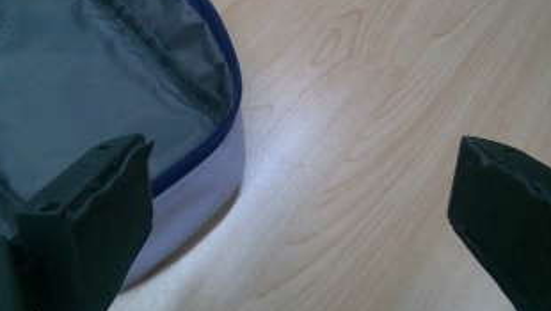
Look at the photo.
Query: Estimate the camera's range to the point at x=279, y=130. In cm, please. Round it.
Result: 20 centimeters
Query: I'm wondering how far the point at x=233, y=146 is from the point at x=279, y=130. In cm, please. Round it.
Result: 5 centimeters
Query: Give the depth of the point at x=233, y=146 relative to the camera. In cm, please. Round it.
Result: 16 centimeters
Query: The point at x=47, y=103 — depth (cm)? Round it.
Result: 19 centimeters
